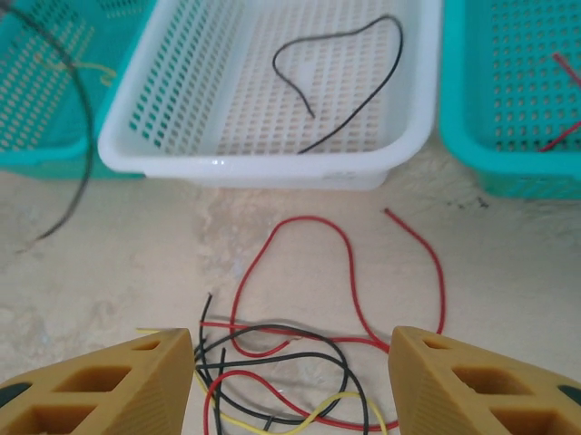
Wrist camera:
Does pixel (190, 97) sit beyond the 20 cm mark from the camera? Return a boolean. True
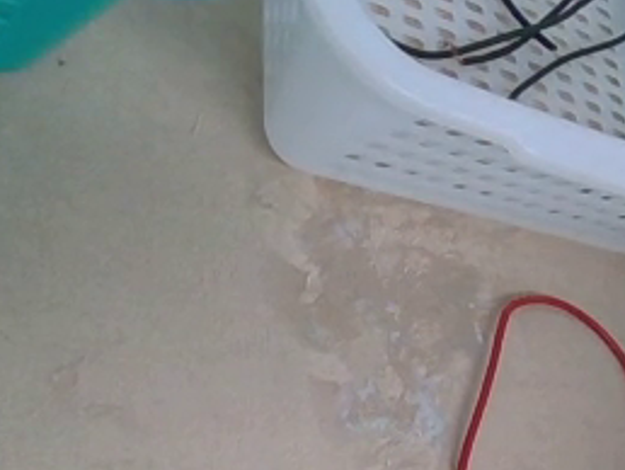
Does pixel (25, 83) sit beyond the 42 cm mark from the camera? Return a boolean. False
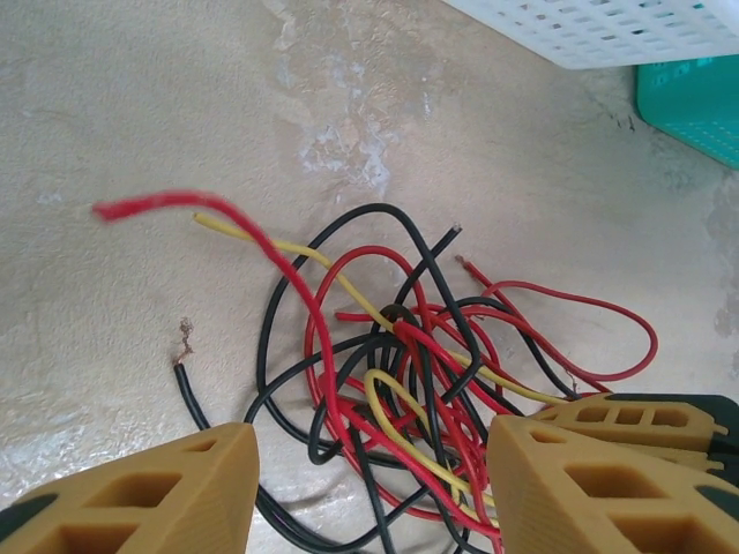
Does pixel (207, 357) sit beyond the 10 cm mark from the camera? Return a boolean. True
